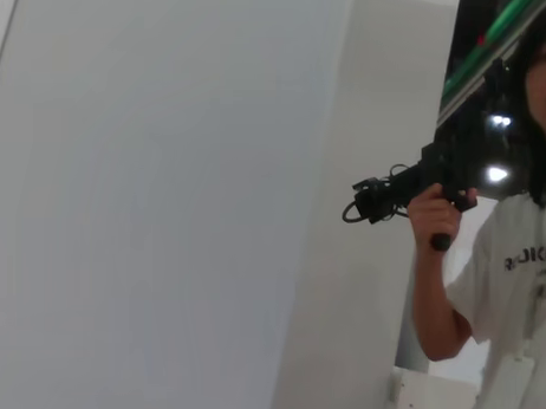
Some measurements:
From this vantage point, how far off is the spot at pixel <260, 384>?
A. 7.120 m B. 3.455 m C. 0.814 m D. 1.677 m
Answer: C
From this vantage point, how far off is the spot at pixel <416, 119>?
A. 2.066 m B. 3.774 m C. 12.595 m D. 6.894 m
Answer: A
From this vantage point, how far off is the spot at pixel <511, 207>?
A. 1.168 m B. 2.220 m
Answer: A
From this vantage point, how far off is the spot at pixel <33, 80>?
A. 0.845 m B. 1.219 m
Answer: A
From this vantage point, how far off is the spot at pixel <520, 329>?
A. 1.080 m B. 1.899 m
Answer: A
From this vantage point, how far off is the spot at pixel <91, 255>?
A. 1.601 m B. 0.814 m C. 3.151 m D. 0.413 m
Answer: B
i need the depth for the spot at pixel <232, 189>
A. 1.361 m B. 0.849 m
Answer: B
